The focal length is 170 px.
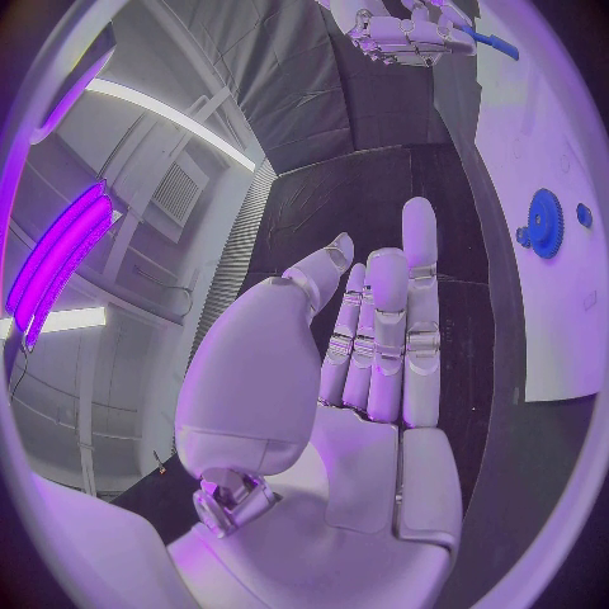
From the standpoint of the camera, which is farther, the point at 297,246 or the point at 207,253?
the point at 207,253

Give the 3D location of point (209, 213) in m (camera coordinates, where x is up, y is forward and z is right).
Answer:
(0.926, 1.839, -1.219)

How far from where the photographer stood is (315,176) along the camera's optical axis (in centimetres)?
113.4

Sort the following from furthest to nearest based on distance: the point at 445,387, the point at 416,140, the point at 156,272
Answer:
the point at 156,272
the point at 416,140
the point at 445,387

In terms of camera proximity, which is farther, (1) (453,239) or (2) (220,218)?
(2) (220,218)

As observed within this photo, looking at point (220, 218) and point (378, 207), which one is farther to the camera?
point (220, 218)

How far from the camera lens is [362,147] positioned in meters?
1.000

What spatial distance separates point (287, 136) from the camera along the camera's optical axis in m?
1.035

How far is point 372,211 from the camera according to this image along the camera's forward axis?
86.5 cm

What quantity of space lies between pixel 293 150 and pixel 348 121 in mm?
456

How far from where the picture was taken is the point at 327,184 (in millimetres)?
1057

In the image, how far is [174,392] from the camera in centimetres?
140.4

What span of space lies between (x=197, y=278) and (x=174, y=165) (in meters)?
1.126

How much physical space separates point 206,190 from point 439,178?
2429 mm

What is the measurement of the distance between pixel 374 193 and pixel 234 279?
1197 mm

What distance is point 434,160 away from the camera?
0.761 m

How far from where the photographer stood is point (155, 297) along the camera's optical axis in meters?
1.495

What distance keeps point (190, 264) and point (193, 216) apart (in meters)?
0.508

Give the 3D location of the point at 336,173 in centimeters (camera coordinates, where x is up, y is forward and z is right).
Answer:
(73.7, 105.0, 20.4)

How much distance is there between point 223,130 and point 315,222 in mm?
2297

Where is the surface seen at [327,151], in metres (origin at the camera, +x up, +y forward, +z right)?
(0.912, 1.074, 0.151)

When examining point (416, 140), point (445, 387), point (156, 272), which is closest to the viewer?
point (445, 387)

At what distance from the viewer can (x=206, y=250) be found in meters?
1.750
